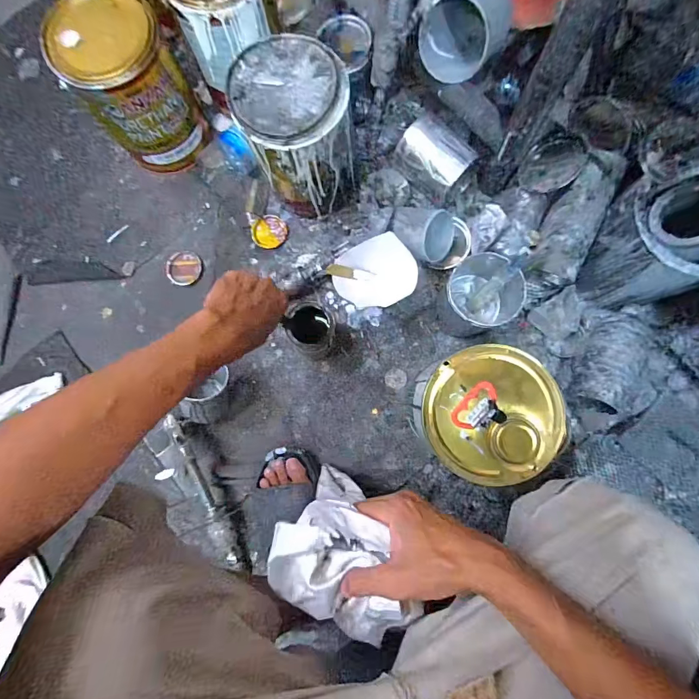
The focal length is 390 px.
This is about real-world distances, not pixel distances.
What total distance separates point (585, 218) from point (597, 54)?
209 millimetres

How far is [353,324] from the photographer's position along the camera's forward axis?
0.69 meters

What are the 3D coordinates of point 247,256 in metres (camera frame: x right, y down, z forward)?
(-0.184, -0.169, 0.707)

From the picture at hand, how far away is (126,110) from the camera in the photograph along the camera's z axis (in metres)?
0.58

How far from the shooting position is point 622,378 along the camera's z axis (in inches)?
21.48

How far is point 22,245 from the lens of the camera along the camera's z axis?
2.414 feet

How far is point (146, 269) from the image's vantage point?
72.0 centimetres

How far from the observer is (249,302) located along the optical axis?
15.40 inches

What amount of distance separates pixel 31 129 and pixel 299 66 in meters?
0.60

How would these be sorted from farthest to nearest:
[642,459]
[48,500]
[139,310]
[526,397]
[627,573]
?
1. [139,310]
2. [642,459]
3. [526,397]
4. [627,573]
5. [48,500]

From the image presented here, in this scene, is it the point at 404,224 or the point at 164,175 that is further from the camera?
the point at 164,175

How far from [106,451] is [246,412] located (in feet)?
1.34

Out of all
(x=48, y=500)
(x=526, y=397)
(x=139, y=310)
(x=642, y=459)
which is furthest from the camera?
(x=139, y=310)

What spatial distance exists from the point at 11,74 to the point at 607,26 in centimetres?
104.1

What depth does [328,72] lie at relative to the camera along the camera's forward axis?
51.7 cm

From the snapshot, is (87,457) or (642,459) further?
(642,459)

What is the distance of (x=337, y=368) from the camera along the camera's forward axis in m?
0.67

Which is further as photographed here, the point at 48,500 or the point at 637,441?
the point at 637,441

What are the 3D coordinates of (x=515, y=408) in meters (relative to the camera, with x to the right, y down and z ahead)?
(0.196, 0.070, 0.464)

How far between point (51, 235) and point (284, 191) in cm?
46.4

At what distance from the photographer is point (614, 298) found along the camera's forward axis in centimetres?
60.6

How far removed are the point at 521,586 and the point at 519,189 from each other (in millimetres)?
542

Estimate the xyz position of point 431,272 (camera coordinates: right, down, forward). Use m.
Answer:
(0.142, -0.133, 0.674)
